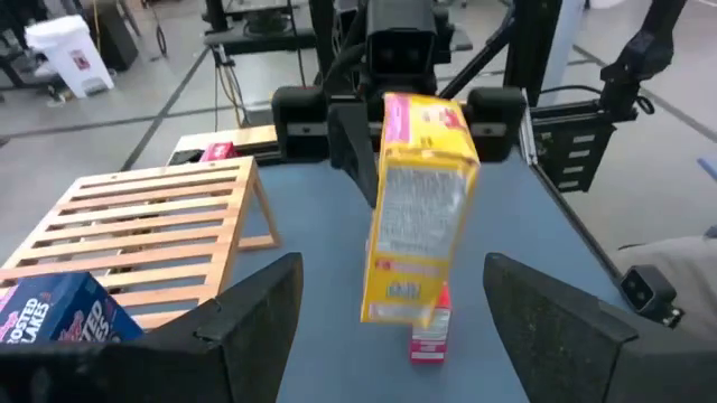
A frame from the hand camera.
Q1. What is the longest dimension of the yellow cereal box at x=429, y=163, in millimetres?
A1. 128 millimetres

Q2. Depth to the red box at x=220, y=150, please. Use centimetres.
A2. 61 centimetres

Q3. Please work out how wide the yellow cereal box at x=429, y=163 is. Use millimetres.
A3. 41 millimetres

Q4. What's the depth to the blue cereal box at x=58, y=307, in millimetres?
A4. 189 millimetres

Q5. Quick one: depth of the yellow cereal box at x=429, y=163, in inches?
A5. 6 inches

